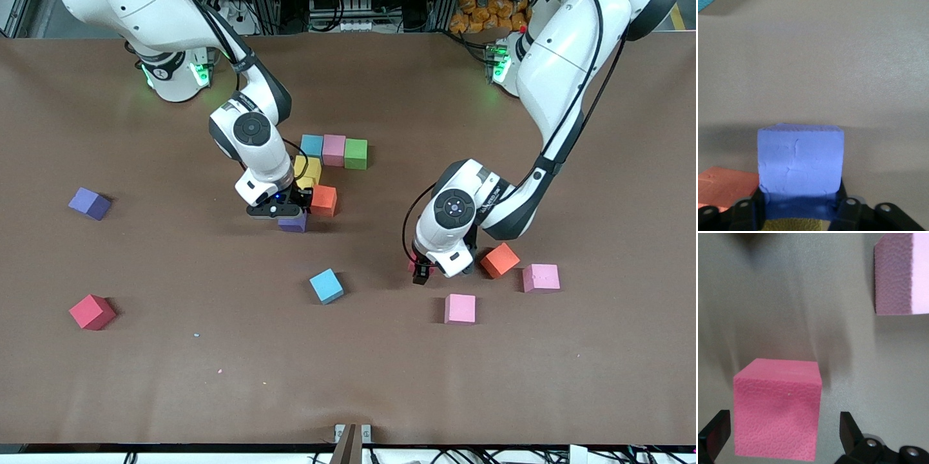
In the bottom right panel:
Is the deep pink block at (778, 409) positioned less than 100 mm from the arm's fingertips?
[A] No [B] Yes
[B]
